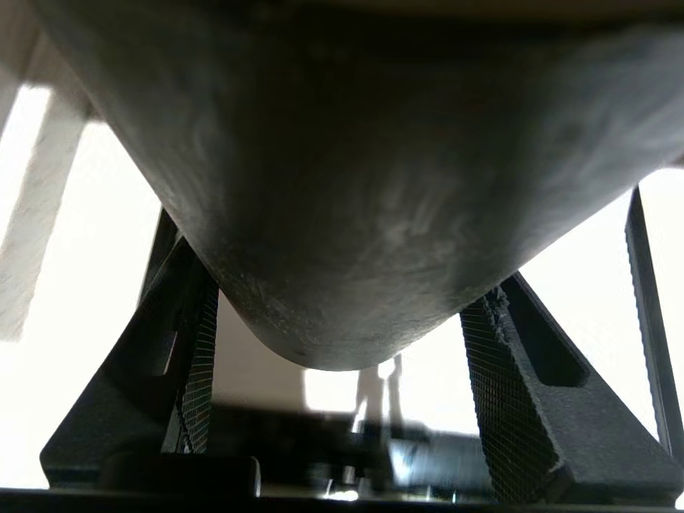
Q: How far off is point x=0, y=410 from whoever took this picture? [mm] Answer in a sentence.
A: I'd say 211 mm.
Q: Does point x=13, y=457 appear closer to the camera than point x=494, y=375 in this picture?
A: No.
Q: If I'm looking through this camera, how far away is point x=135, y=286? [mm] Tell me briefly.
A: Close to 250 mm.
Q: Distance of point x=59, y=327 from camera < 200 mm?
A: No.
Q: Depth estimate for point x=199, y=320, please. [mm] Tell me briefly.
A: Approximately 94 mm.
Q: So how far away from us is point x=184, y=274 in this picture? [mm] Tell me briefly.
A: Roughly 100 mm.
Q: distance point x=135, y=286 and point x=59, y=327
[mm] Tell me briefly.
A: Best guess: 45 mm.
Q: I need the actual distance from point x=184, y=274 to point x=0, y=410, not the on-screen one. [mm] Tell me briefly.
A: Somewhere around 189 mm.
